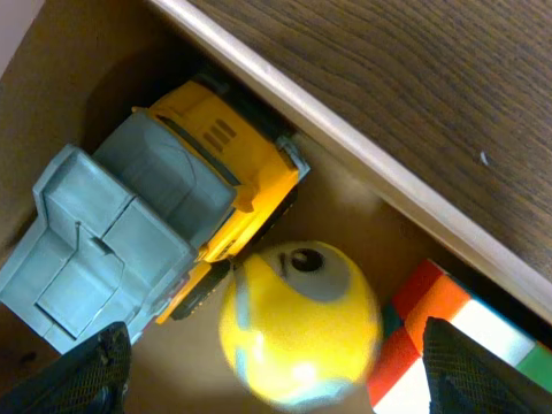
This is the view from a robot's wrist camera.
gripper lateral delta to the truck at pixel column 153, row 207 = left by 3.2 cm
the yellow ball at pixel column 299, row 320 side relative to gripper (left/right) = right
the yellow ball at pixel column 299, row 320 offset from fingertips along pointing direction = 2.0 cm
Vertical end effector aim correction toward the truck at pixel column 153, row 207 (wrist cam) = up
